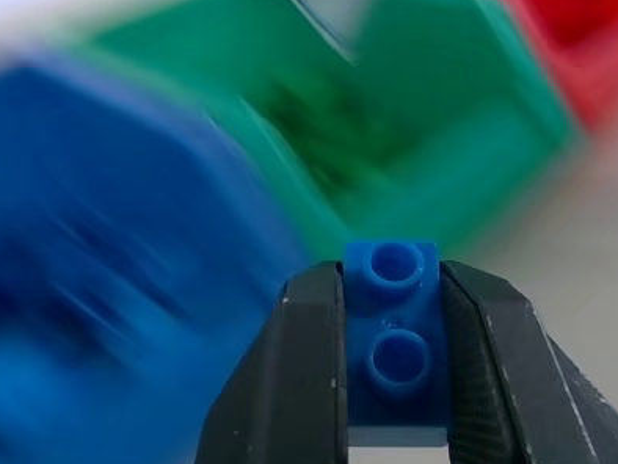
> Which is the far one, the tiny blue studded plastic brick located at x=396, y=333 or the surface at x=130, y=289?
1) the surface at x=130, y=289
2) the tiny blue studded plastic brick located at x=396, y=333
1)
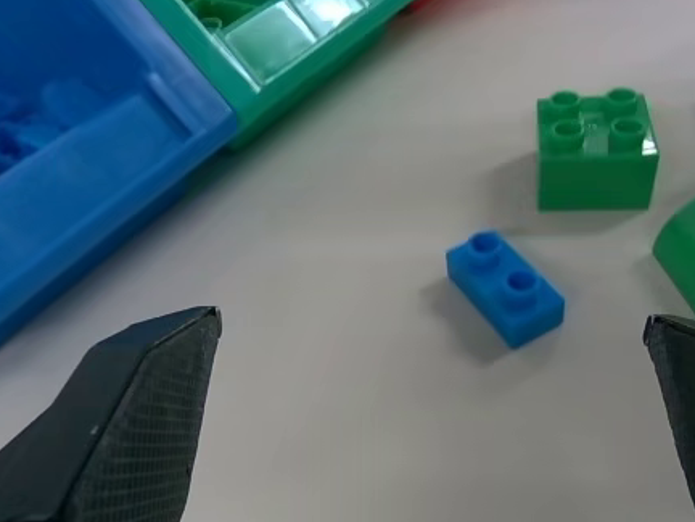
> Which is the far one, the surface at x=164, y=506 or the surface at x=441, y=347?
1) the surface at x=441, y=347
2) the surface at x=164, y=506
1)
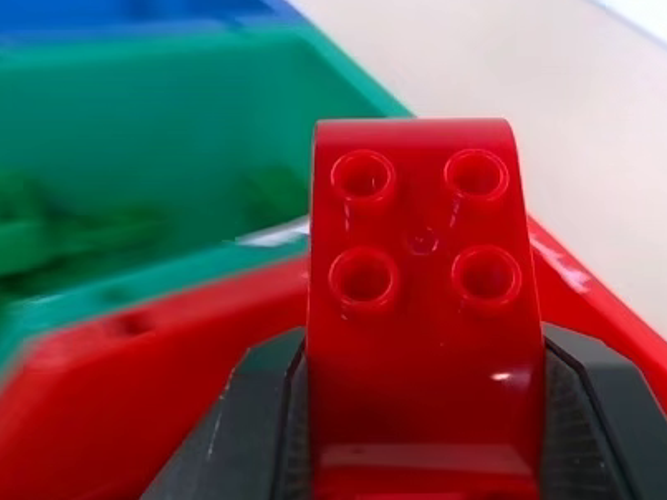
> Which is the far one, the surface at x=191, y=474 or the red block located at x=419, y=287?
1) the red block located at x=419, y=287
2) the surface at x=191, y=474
1)
